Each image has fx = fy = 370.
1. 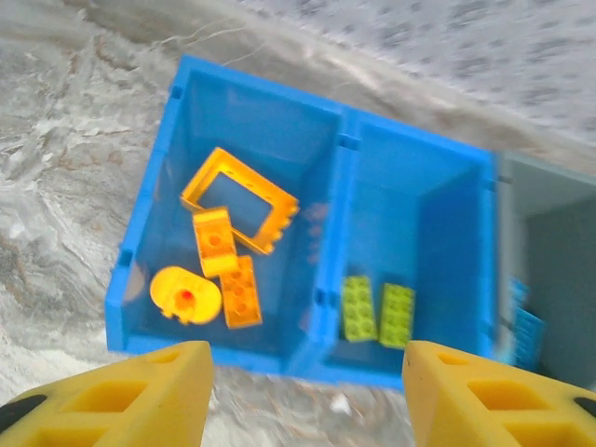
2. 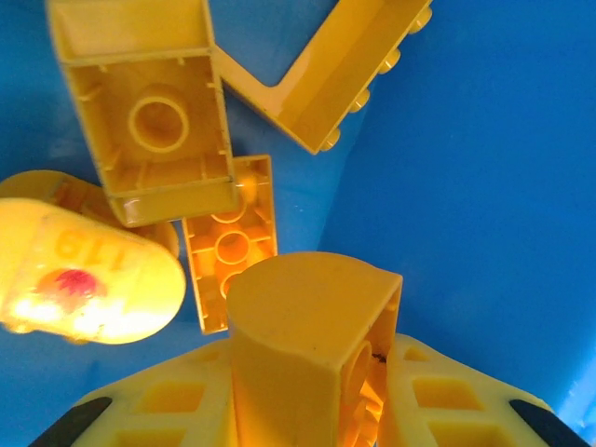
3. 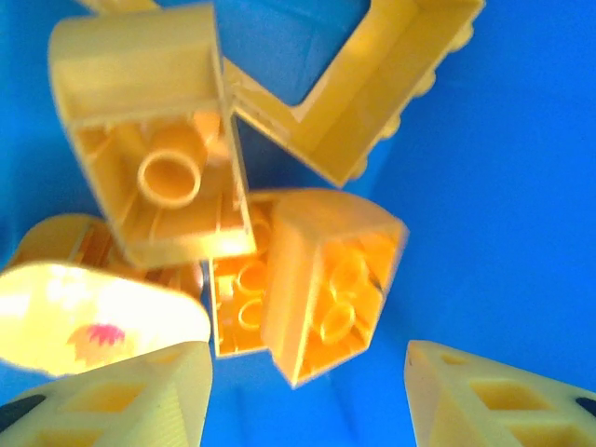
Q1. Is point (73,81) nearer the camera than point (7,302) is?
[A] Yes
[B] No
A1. [A] Yes

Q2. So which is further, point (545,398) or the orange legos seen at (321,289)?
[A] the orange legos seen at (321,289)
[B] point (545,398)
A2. [A] the orange legos seen at (321,289)

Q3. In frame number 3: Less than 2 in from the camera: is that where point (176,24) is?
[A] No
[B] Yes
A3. [A] No

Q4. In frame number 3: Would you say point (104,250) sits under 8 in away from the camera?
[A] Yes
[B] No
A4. [A] Yes

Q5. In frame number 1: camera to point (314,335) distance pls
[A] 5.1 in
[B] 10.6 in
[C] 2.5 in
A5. [B] 10.6 in

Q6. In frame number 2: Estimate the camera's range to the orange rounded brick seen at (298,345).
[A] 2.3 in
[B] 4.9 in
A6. [A] 2.3 in

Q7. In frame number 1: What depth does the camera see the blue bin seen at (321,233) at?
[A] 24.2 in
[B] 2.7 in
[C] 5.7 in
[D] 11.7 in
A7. [D] 11.7 in

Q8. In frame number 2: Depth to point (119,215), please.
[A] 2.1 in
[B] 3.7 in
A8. [B] 3.7 in

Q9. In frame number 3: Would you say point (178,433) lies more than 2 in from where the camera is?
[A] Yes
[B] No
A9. [A] Yes

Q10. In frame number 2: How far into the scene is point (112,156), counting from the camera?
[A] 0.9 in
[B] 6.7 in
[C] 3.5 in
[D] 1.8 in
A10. [C] 3.5 in

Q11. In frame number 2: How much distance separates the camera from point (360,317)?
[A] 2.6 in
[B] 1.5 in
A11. [A] 2.6 in

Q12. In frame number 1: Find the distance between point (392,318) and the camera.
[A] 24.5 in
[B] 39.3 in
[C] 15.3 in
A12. [C] 15.3 in

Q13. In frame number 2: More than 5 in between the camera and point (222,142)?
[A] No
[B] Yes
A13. [A] No

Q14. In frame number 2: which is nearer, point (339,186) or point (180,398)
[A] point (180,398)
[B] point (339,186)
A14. [A] point (180,398)

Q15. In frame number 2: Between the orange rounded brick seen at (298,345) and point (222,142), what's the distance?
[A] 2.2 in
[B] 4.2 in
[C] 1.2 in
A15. [A] 2.2 in

